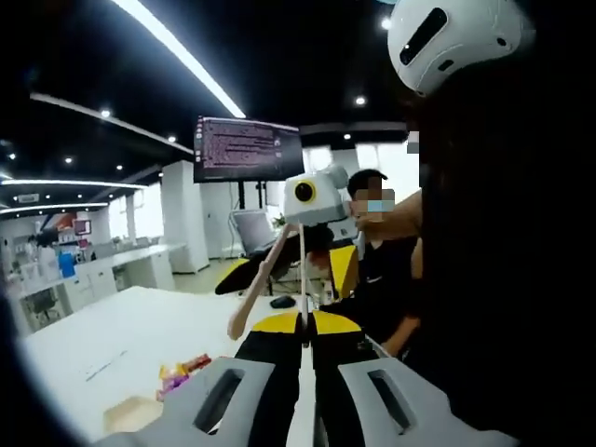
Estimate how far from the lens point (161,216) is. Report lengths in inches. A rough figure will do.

146 inches

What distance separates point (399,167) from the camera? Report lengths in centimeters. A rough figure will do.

411 centimeters

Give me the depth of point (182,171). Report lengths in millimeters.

3543 millimeters

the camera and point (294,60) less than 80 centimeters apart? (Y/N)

N

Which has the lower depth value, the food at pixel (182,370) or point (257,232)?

the food at pixel (182,370)

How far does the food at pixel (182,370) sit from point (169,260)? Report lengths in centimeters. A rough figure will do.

416 centimeters

